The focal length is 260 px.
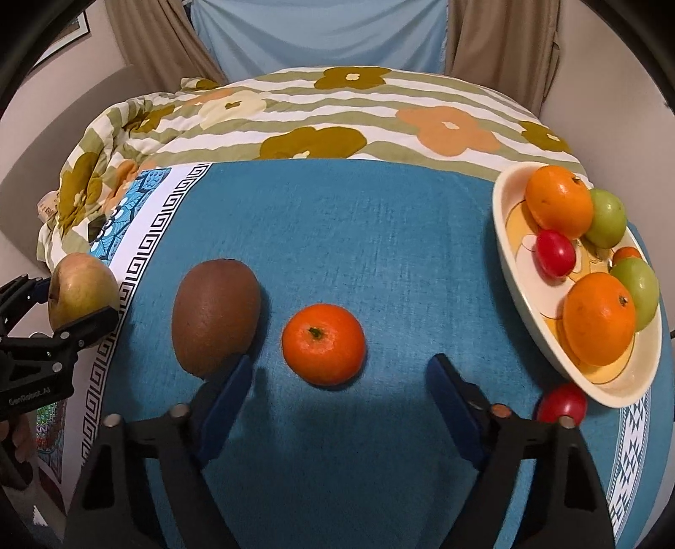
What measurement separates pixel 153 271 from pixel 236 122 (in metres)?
0.70

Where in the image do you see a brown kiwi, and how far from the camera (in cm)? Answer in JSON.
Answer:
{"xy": [215, 316], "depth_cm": 11.1}

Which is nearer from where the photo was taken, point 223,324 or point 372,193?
point 223,324

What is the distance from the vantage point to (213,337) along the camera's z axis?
10.9 centimetres

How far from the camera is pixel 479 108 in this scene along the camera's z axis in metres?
0.60

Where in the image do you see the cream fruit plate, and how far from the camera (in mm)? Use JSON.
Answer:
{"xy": [518, 304], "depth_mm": 114}

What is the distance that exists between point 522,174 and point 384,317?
0.516ft

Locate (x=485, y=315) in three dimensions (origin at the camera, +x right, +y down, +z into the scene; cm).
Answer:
(8.7, 1.5, 13.4)

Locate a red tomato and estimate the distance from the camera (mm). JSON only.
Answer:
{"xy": [554, 254], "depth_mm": 120}

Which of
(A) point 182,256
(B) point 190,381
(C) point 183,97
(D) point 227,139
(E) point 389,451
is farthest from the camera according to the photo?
(C) point 183,97

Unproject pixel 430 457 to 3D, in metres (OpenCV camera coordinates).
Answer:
(0.046, 0.084, 0.102)

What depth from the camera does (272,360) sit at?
0.435 ft

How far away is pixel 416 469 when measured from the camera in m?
0.10

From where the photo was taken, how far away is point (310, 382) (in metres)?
0.11

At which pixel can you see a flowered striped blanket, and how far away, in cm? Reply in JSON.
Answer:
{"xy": [337, 114], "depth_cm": 58.2}

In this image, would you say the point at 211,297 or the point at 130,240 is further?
the point at 130,240

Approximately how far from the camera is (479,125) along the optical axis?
549 millimetres

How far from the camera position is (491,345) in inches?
4.95

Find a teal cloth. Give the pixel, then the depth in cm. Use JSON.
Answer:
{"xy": [358, 236], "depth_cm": 16.7}

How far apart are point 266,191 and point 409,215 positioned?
4.53 inches

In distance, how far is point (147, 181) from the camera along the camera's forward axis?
0.767 feet

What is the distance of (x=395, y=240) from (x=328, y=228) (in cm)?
4.5

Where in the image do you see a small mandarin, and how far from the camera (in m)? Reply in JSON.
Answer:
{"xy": [323, 343], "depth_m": 0.106}
